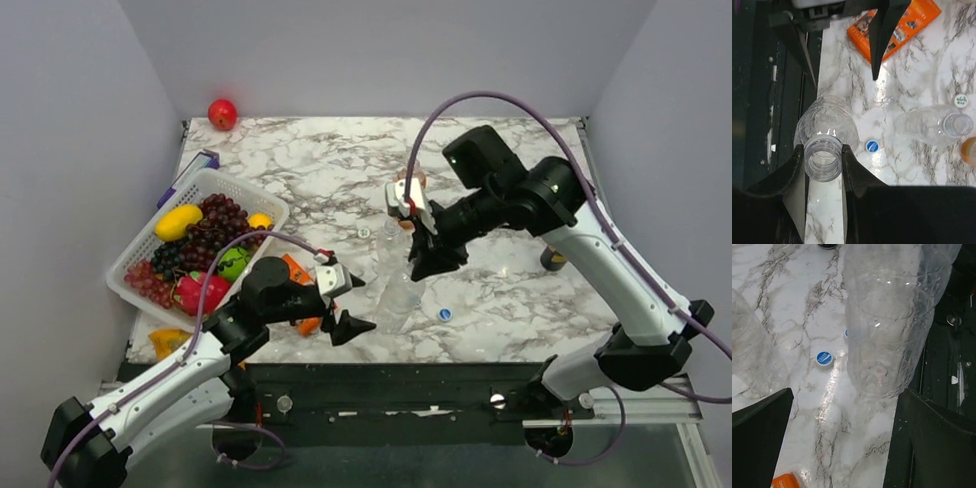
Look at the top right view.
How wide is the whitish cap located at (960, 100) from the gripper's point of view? 1.1 in.
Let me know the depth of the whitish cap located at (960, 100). 16.5 in.
